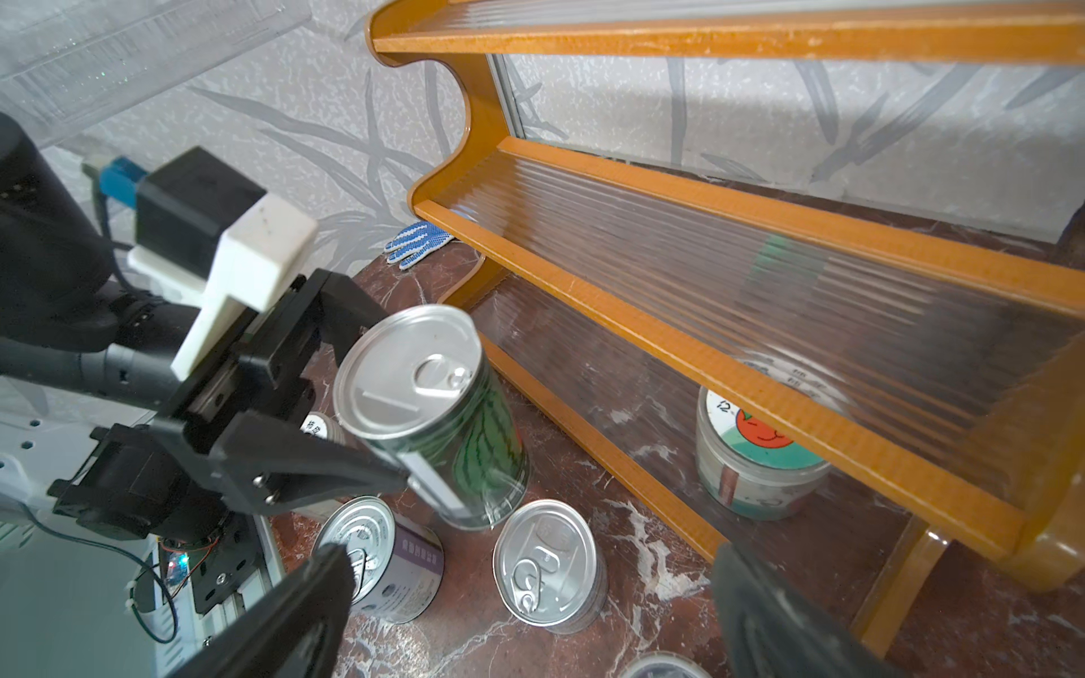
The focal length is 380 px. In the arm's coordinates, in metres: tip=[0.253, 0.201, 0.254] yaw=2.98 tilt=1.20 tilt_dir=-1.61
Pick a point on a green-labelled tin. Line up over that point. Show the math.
Green-labelled tin: at (416, 394)
Going straight down, the gripper lands at: (633, 650)
Gap right in the image: about -0.068 m
Gap up in the image: about 0.078 m
Image right, in the arm's axes = (cos(yaw), sin(yaw)) = (cos(2.98), sin(2.98)) = (-0.987, 0.161)
Image up, in the arm's axes = (-sin(yaw), cos(yaw)) = (-0.161, -0.987)
Move = gap right * image right + gap up * image up = -0.068 * (-0.987, 0.161) + 0.078 * (-0.161, -0.987) = (0.055, -0.088) m
Target = tip + move = (0.253, 0.201) + (0.055, -0.088) = (0.308, 0.113) m
Distance to move = sqrt(0.055^2 + (-0.088)^2) = 0.104 m
Lined up before the move (within 0.02 m)? 0.104 >= 0.02, so no
